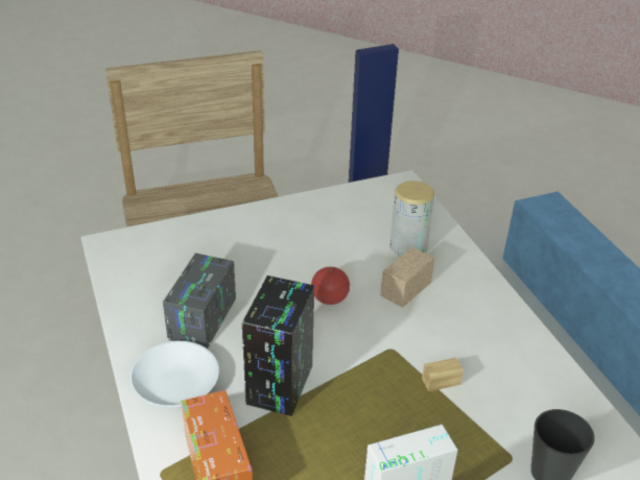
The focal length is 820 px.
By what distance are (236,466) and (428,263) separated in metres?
0.505

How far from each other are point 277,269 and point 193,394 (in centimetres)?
30.6

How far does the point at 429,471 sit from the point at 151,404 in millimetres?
410

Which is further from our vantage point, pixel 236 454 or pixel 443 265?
pixel 443 265

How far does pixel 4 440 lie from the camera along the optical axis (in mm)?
2205

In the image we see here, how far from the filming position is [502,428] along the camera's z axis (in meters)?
1.136

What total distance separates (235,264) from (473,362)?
1.422 ft

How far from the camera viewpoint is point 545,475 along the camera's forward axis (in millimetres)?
1045

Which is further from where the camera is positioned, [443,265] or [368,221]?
[368,221]

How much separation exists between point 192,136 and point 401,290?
1163 millimetres

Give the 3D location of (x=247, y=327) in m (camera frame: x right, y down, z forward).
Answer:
(-0.093, 0.113, 1.056)

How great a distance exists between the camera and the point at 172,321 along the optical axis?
122.1 centimetres

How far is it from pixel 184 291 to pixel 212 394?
208 millimetres

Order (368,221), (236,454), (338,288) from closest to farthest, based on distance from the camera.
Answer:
(236,454) < (338,288) < (368,221)

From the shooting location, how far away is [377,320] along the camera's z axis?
1.298 meters

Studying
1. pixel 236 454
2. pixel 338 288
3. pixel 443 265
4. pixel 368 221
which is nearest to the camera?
pixel 236 454

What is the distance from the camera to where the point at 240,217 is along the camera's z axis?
4.940 feet

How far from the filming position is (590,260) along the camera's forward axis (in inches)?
97.75

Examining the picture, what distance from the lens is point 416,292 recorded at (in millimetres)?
1340

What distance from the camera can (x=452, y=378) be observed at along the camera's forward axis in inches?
46.49

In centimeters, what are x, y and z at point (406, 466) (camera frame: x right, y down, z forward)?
(9.3, 24.4, 88.2)

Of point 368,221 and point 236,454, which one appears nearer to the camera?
point 236,454

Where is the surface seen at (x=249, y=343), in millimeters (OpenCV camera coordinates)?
(-94, 137, 1075)
